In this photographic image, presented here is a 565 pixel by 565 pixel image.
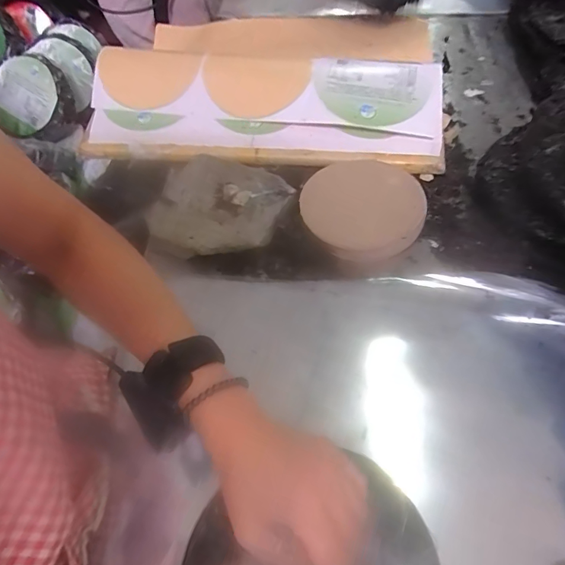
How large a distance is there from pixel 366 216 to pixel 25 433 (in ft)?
1.31

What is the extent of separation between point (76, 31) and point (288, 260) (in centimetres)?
83.4

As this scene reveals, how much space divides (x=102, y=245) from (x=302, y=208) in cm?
26.9

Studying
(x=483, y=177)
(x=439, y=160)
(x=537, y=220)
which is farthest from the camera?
(x=439, y=160)

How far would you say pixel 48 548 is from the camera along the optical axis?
9.62 inches

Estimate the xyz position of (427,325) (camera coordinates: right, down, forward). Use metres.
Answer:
(0.155, 0.047, 0.450)

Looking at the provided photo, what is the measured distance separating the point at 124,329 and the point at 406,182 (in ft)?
1.24

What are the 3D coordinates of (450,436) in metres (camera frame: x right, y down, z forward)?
(0.156, 0.143, 0.387)

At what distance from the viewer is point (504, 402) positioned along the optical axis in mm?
404

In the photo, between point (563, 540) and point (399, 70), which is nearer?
point (563, 540)

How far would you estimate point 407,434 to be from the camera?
1.279ft

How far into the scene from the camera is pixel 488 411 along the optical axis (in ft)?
1.31

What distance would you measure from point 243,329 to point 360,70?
1.332 ft

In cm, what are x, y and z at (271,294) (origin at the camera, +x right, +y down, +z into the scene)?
(-1.2, 1.5, 48.6)

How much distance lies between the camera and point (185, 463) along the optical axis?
0.46 m

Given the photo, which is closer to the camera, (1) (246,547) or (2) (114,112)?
(1) (246,547)

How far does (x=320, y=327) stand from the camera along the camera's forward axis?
46.0 cm

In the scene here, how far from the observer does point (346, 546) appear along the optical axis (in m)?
0.26

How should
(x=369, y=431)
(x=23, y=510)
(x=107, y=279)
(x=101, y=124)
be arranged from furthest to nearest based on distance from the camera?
1. (x=101, y=124)
2. (x=369, y=431)
3. (x=107, y=279)
4. (x=23, y=510)

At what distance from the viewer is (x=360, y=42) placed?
0.70 meters

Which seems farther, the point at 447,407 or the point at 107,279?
the point at 447,407

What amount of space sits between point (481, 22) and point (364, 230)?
1.760 ft

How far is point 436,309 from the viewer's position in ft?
1.50
